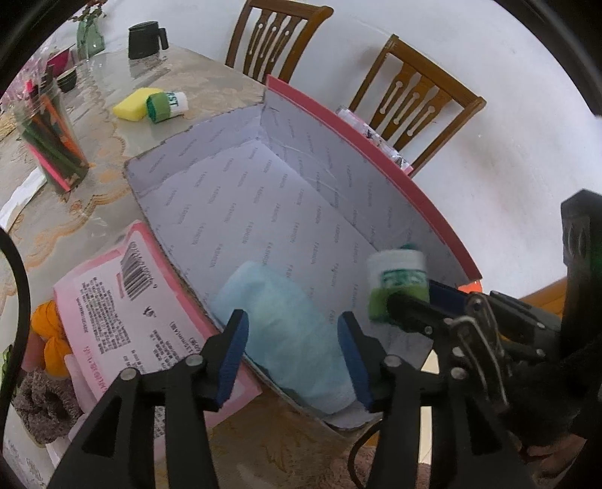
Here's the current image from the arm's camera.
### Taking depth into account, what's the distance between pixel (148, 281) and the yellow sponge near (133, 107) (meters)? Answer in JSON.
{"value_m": 0.282}

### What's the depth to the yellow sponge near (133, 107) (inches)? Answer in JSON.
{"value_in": 8.5}

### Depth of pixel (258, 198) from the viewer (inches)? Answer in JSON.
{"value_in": 8.7}

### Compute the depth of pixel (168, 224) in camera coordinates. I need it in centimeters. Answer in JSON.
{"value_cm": 18.8}

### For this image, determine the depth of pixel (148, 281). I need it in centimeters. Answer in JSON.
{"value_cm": 12.0}

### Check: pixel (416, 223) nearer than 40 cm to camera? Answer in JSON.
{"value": true}

